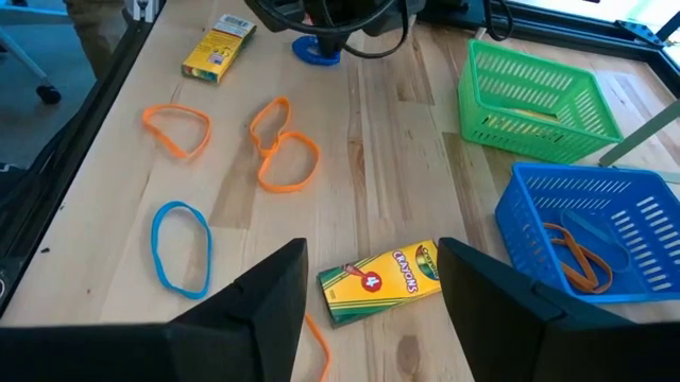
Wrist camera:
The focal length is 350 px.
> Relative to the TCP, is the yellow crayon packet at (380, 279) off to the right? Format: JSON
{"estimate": true}
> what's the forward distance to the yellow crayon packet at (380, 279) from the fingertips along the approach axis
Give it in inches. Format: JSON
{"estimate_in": 4.5}
